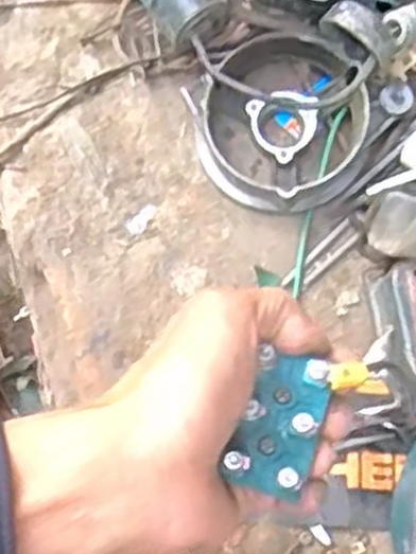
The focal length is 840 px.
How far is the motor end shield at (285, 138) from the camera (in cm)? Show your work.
Edges: (182, 95), (370, 95)
Physical span ≈ 14.0 cm
Apparent span = 370 − 182 = 188 px
Distance from the camera = focal length × physical span / apparent span = 840 × 14.0 / 188 = 62.6 cm
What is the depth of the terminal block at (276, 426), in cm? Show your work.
Edges: (305, 356), (258, 495)
Physical span ≈ 5.9 cm
Apparent span = √((305 − 258)² + (495 − 356)²) = 147 px
Distance from the camera = focal length × physical span / apparent span = 840 × 5.9 / 147 = 33.7 cm
